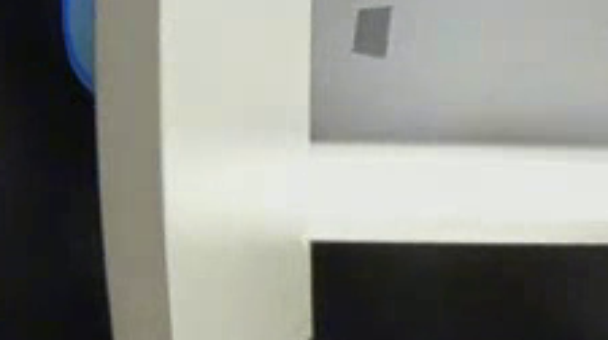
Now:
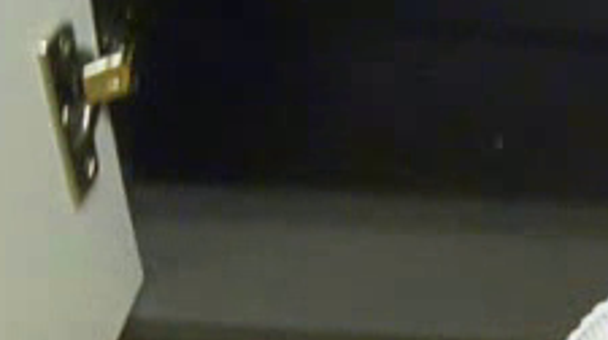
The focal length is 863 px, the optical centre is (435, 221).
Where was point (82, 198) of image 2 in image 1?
out of view
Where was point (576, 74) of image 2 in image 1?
out of view
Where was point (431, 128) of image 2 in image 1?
out of view
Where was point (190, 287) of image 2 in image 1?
out of view
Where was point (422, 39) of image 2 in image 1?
out of view
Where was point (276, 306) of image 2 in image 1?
out of view
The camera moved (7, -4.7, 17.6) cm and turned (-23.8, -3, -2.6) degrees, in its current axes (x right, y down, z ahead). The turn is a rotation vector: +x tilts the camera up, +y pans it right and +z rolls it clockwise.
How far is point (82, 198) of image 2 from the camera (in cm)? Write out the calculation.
In image 1: out of view, so can't triangulate
Depth ≈ 26.5 cm
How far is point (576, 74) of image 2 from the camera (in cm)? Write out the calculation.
In image 1: out of view, so can't triangulate
Depth ≈ 47.5 cm
